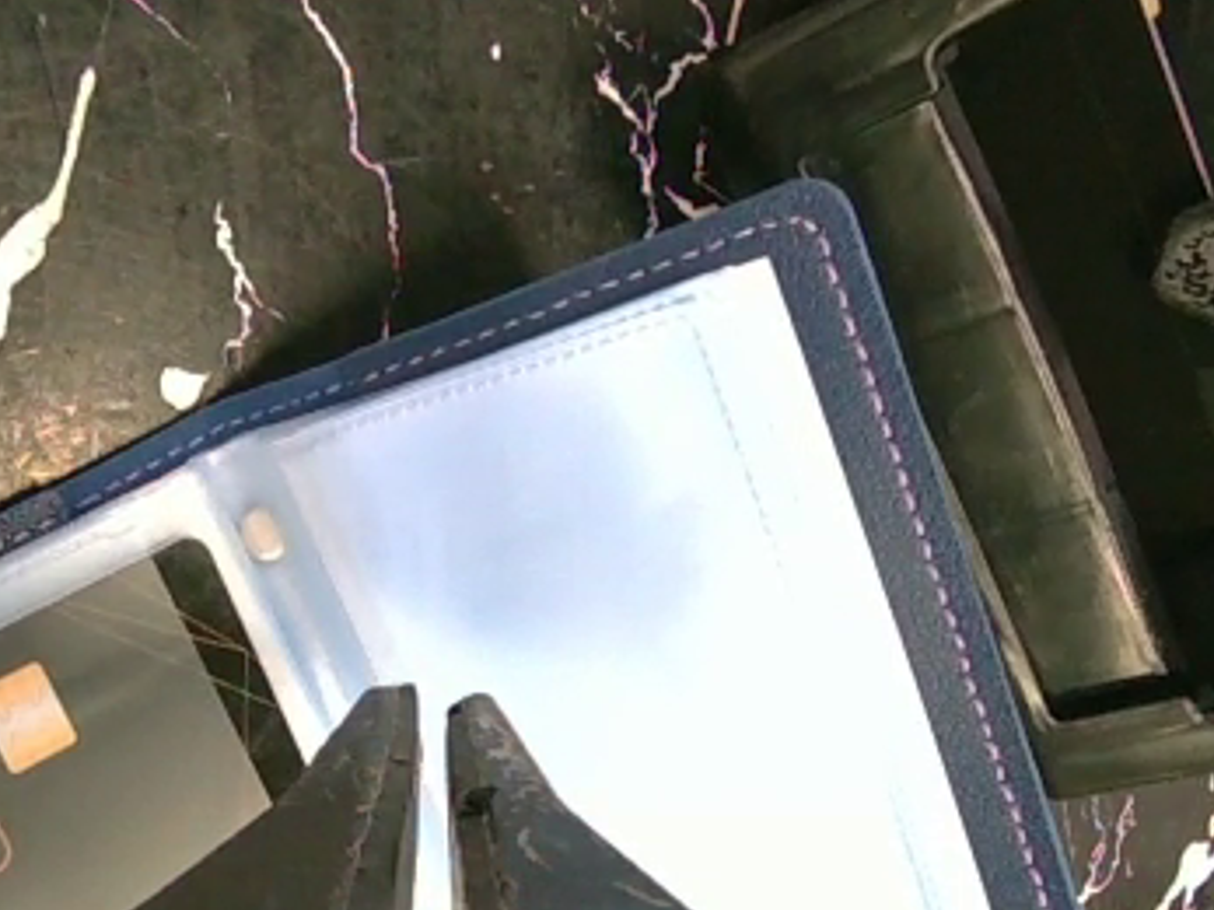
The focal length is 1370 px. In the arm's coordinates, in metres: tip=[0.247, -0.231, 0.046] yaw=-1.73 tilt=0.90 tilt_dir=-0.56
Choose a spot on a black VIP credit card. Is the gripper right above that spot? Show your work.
Black VIP credit card: at (40, 778)
Where the gripper would land: (307, 677)
Error right in the picture ≈ -0.036 m
Error up in the picture ≈ -0.008 m
Picture right, in the arm's axes = (cos(yaw), sin(yaw)) = (cos(-1.73), sin(-1.73)) = (-0.159, -0.987)
Picture up, in the arm's axes = (-sin(yaw), cos(yaw)) = (0.987, -0.159)
Move = error right · picture right + error up · picture up = -0.036 · (-0.159, -0.987) + (-0.008) · (0.987, -0.159) = (-0.002, 0.037) m
Target = tip + move = (0.247, -0.231) + (-0.002, 0.037) = (0.245, -0.194) m
Length of the move = √((-0.002)² + 0.037²) = 0.037 m
Lined up (within 0.02 m)? 0.037 ≥ 0.02, so no
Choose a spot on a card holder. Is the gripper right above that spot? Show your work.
Card holder: at (631, 502)
Where the gripper would land: (307, 677)
Error right in the picture ≈ 0.023 m
Error up in the picture ≈ 0.025 m
Picture right, in the arm's axes = (cos(yaw), sin(yaw)) = (cos(-1.73), sin(-1.73)) = (-0.159, -0.987)
Picture up, in the arm's axes = (-sin(yaw), cos(yaw)) = (0.987, -0.159)
Move = error right · picture right + error up · picture up = 0.023 · (-0.159, -0.987) + 0.025 · (0.987, -0.159) = (0.021, -0.027) m
Target = tip + move = (0.247, -0.231) + (0.021, -0.027) = (0.268, -0.258) m
Length of the move = √(0.021² + (-0.027)²) = 0.034 m
Lined up (within 0.02 m)? 0.034 ≥ 0.02, so no
